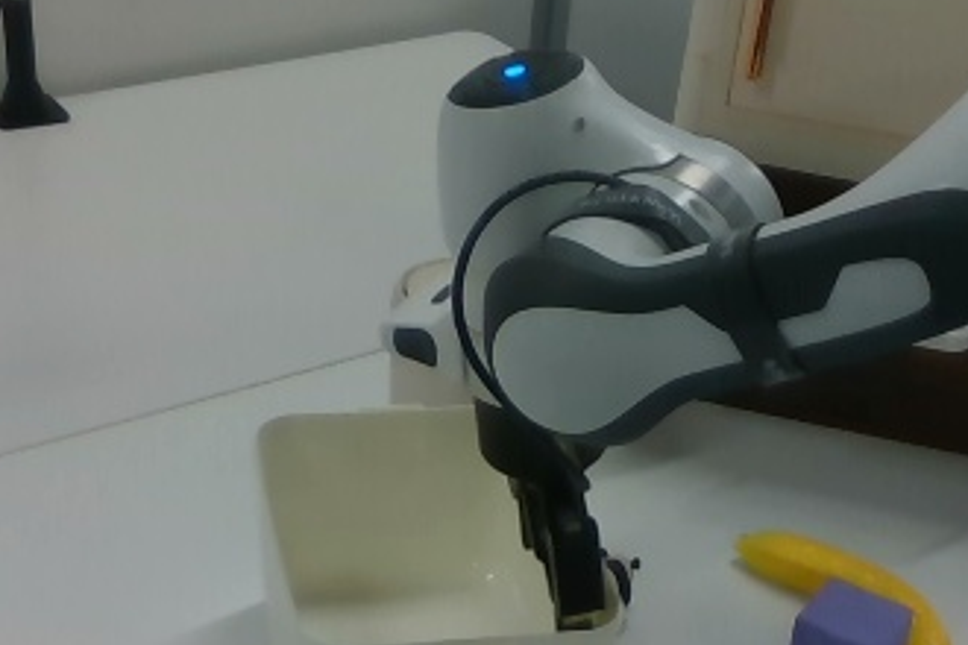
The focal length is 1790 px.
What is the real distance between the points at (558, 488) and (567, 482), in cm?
0.6
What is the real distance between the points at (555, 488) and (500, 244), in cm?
16.3
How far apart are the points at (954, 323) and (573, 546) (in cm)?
31.9
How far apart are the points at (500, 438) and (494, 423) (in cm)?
0.9
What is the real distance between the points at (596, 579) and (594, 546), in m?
0.022
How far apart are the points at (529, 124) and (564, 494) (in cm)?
23.0
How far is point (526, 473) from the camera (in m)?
0.986
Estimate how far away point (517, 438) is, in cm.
97.3
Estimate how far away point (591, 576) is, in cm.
98.9
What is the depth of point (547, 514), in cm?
99.9
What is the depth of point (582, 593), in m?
1.008
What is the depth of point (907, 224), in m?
0.694
